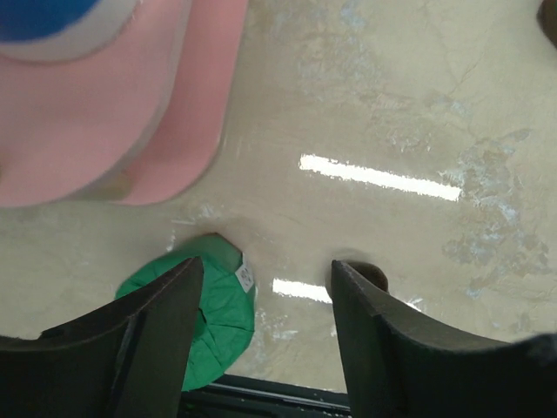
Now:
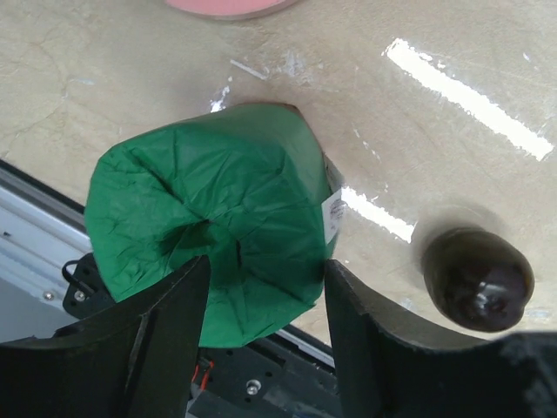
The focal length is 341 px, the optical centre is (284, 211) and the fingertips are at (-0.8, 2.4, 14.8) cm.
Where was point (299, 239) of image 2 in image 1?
[230, 294]
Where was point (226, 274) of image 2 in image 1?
[199, 330]
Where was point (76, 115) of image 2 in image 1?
[79, 287]
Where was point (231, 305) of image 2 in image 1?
[207, 347]
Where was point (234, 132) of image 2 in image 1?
[182, 254]
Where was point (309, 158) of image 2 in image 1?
[226, 255]
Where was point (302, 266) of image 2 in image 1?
[237, 308]
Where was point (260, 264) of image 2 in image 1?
[216, 316]
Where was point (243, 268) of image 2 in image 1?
[207, 322]
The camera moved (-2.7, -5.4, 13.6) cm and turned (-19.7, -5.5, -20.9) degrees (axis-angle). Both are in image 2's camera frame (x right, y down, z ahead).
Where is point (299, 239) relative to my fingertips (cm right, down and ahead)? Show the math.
Same point in image 1: (230, 294)
Lens distortion: small
With the camera's turn undone = (230, 294) rotated by (19.7, 5.5, 20.9) degrees = (259, 159)
Shift in y = 159 - 239 = -80 px
Pixels from centre = 159 - 211 = -52 px
Depth = (focal length × move down - pixels from centre × move ahead) / shift = (341 × (-5.4) - (-52) × 13.6) / (-80) = (-1841.4 - (-707.2)) / (-80) = -1134.2 / (-80) = 14.2 cm
Right of the camera = (x - centre x) × depth / focal length = (299 - 284) × 14.2 / 341 = 0.6 cm
Down from the camera = (y - centre y) × depth / focal length = (239 - 211) × 14.2 / 341 = 1.2 cm
Offset = (right, down, depth) - fingertips = (0.6, 1.2, 14.2) - (-0.8, 2.4, 14.8) = (1.4, -1.2, -0.6) cm
Would closing now pinch that exact spot? maybe
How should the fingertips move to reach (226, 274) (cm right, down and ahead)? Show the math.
Same point in image 1: (199, 330)
Lens distortion: small
With the camera's turn undone = (199, 330) rotated by (19.7, 5.5, 20.9) degrees = (222, 180)
Shift in y = 180 - 274 = -94 px
Pixels from centre = 180 - 211 = -31 px
Depth = (focal length × move down - pixels from centre × move ahead) / shift = (341 × (-5.4) - (-31) × 13.6) / (-94) = (-1841.4 - (-421.6)) / (-94) = -1419.8 / (-94) = 15.1 cm
Right of the camera = (x - centre x) × depth / focal length = (226 - 284) × 15.1 / 341 = -2.6 cm
Down from the camera = (y - centre y) × depth / focal length = (274 - 211) × 15.1 / 341 = 2.8 cm
Offset = (right, down, depth) - fingertips = (-2.6, 2.8, 15.1) - (-0.8, 2.4, 14.8) = (-1.8, 0.4, 0.3) cm
Would closing now pinch that exact spot? yes
